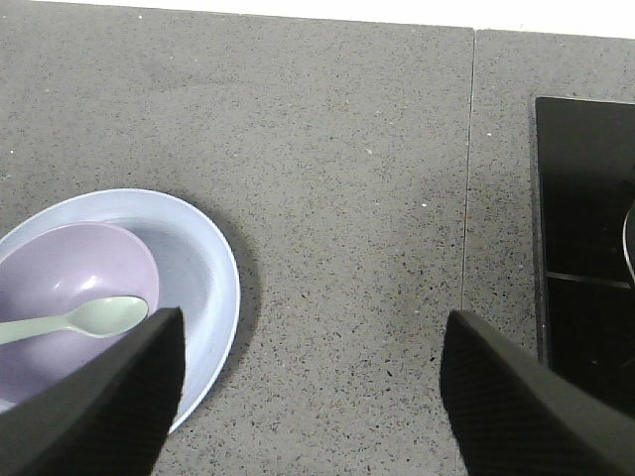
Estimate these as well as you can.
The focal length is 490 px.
How far does the arm still need to advance before the fingertips are even with the bowl @ column 73, row 263?

26.7 cm.

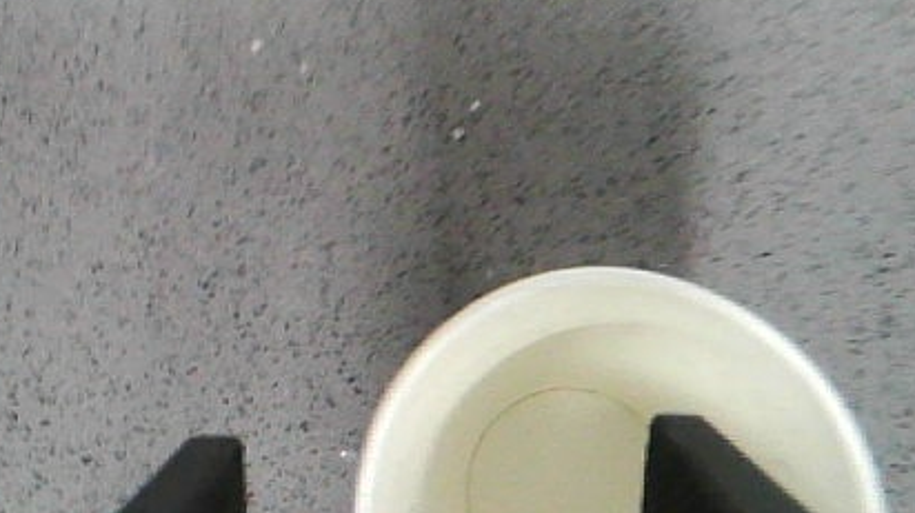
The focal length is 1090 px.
How far does the arm still need to advance before the fingertips are even with the cup @ column 505, row 445?

16.3 cm.

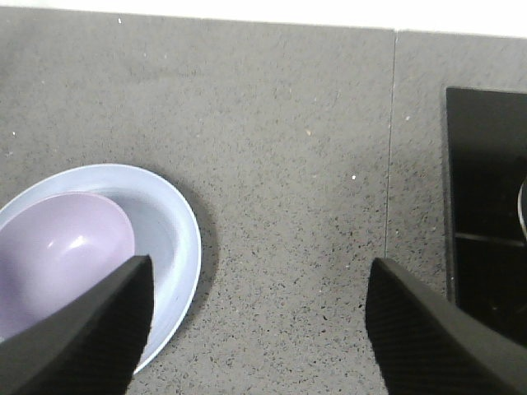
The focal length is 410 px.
How far does the arm still need to advance before the fingertips are even with the bowl @ column 70, row 239?

25.6 cm.

